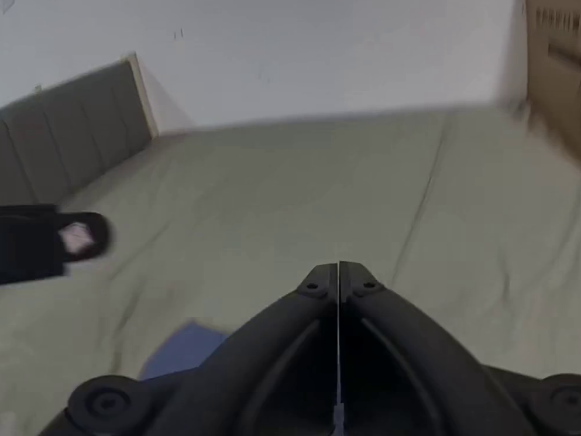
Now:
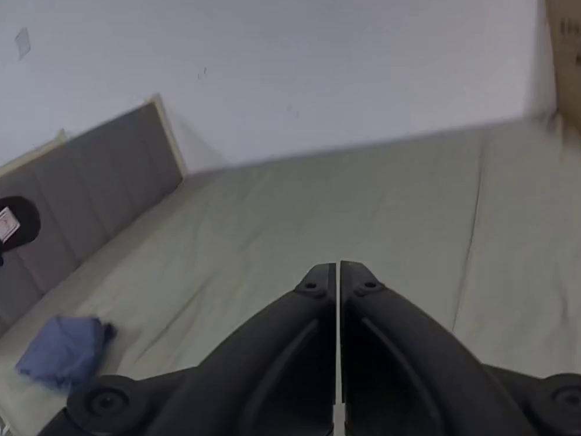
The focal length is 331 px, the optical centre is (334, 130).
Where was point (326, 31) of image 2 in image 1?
[302, 1]
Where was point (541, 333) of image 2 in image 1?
[479, 308]
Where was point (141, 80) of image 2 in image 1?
[119, 37]
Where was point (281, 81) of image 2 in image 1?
[254, 47]
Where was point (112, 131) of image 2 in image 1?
[85, 87]
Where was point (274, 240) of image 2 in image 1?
[229, 199]
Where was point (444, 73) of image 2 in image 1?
[416, 51]
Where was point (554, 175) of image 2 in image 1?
[513, 158]
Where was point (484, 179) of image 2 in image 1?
[442, 156]
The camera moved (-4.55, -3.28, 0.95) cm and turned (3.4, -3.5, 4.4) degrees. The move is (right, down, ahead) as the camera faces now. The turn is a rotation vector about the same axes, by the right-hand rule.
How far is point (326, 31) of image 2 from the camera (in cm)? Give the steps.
Match in image 1: (302, 1)
Lens distortion: too large to triangulate
Estimated depth ≈ 107.8 cm
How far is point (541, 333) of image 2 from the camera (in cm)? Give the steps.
Match in image 1: (479, 308)
Lens distortion: too large to triangulate
Estimated depth ≈ 32.6 cm
